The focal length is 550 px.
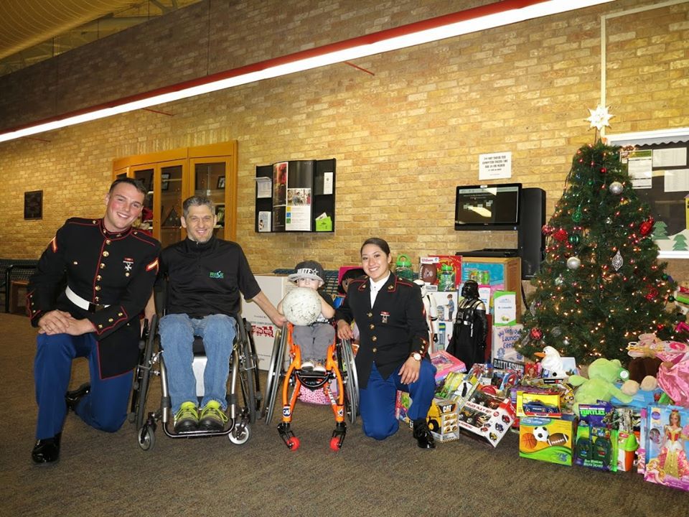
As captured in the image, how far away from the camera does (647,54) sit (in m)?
4.70

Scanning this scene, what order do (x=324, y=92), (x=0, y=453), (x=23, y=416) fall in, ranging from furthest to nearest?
(x=324, y=92) > (x=23, y=416) > (x=0, y=453)

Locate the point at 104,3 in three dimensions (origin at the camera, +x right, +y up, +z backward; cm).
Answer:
(-297, 315, -675)

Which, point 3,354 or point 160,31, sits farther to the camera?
point 160,31

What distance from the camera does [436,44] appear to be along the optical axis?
5805 millimetres

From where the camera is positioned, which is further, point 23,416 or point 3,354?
point 3,354

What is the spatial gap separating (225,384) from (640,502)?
2038 millimetres

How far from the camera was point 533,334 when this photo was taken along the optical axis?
13.7 ft

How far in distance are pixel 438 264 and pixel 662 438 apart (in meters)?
2.45

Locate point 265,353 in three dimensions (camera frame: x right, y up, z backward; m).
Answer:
(-0.75, -0.90, -5.20)

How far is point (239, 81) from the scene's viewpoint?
5277 mm

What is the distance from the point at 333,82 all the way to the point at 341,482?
203 inches

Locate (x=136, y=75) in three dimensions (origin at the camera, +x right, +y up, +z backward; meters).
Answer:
(-3.36, 2.95, -8.80)

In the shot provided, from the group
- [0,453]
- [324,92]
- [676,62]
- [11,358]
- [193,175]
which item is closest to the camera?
[0,453]

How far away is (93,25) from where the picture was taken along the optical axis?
10.0m

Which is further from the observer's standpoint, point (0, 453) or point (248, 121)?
point (248, 121)

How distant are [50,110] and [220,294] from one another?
29.5 feet

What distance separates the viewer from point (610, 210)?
400 centimetres

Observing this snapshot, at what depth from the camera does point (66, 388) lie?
9.26ft

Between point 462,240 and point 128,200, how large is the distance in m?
3.56

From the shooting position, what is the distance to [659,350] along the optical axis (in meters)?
3.14

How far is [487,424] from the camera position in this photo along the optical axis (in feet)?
10.3

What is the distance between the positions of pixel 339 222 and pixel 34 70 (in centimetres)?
786
